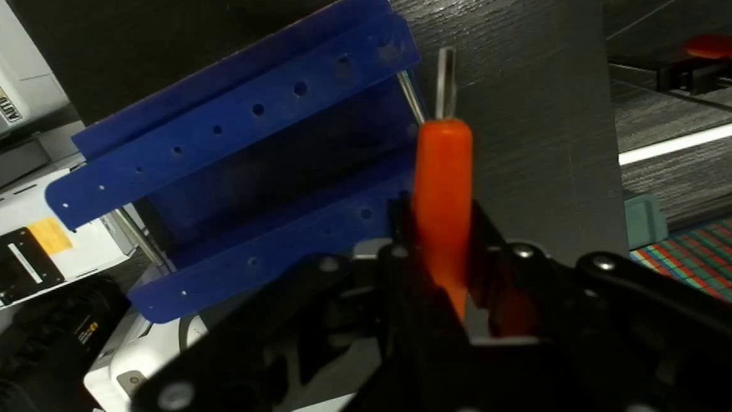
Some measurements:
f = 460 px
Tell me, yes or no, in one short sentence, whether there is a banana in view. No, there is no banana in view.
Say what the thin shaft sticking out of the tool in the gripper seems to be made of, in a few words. Shiny metal
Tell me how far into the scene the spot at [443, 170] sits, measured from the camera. around 14.7 cm
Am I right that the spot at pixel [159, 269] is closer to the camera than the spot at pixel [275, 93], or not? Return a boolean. false
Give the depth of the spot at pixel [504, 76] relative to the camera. around 31.6 cm
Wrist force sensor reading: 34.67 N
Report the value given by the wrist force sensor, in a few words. 34.67 N
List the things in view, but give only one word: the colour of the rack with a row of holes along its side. Blue
